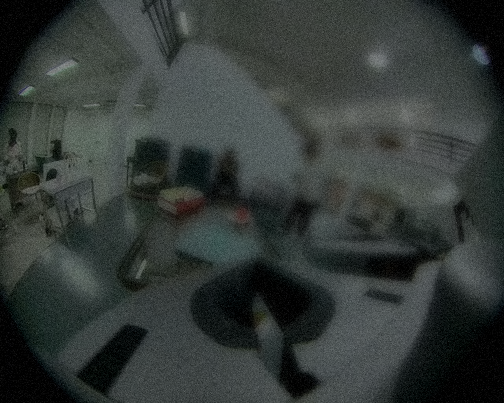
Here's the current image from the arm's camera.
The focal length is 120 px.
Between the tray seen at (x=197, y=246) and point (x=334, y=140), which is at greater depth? Point (x=334, y=140).
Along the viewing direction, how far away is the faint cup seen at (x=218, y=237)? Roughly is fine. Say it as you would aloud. Forty-six centimetres.
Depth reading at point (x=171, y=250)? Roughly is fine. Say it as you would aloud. Thirty-seven centimetres.
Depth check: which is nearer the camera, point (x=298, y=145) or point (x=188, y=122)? Point (x=188, y=122).
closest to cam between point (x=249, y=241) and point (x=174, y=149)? Point (x=249, y=241).
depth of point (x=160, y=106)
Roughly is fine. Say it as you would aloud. One hundred seventy-three centimetres.
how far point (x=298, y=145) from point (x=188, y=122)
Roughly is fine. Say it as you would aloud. Two hundred eighty-nine centimetres.
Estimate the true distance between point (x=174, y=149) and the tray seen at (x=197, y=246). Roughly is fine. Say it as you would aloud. Two hundred fifty-six centimetres.
